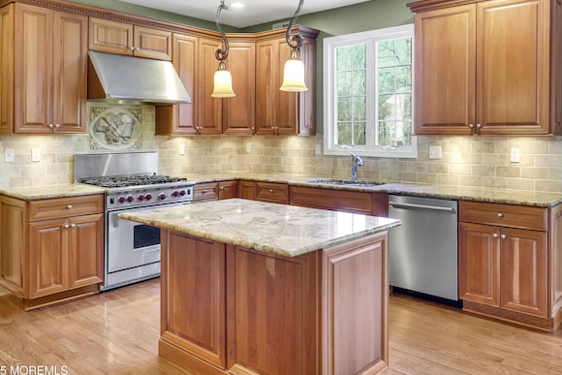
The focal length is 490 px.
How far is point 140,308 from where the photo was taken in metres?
3.98

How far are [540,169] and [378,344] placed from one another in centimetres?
224

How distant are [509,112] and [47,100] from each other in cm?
374

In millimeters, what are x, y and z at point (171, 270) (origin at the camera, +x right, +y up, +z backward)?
(-639, -489, -2907)

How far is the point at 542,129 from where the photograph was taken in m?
3.60

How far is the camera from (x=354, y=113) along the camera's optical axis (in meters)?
5.22

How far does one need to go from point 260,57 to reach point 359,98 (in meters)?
1.24

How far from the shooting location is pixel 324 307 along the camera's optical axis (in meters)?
2.27

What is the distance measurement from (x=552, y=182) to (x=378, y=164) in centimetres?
161

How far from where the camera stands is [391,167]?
490cm

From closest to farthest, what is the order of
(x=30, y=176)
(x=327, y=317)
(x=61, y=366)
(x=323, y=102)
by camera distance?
(x=327, y=317) → (x=61, y=366) → (x=30, y=176) → (x=323, y=102)

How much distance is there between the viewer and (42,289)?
3.93 m

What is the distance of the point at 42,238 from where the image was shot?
3914mm

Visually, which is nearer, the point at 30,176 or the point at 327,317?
the point at 327,317

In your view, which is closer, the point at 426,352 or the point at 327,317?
the point at 327,317

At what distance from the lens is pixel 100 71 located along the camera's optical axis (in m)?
4.37

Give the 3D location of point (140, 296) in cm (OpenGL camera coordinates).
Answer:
(-120, -94, -427)

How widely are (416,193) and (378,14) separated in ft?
6.47

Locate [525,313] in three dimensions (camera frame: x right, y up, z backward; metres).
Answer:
(1.74, -0.90, -3.54)

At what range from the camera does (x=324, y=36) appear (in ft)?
17.5

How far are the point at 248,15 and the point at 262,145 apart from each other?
152 centimetres

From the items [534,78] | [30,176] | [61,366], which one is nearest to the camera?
[61,366]
